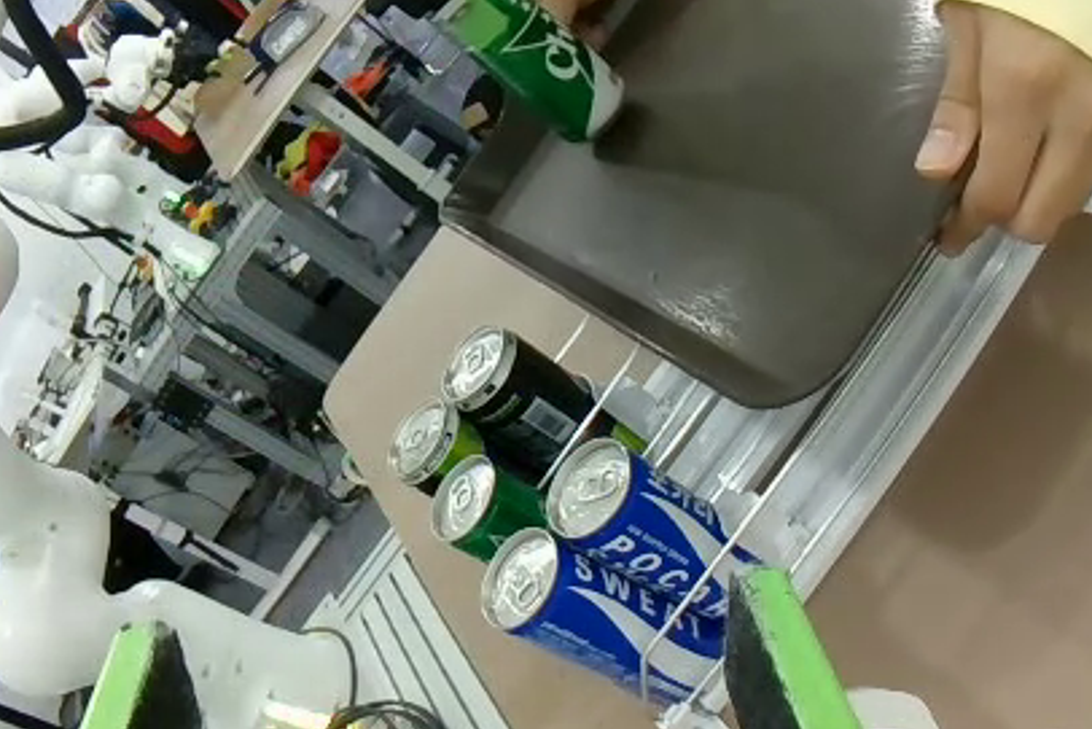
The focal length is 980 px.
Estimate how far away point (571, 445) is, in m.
0.592
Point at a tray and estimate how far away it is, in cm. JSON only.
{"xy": [770, 192], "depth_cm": 48.3}
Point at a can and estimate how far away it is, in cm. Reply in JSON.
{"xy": [541, 41], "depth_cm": 53.8}
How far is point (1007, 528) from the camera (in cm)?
42.8
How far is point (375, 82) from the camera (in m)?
4.138
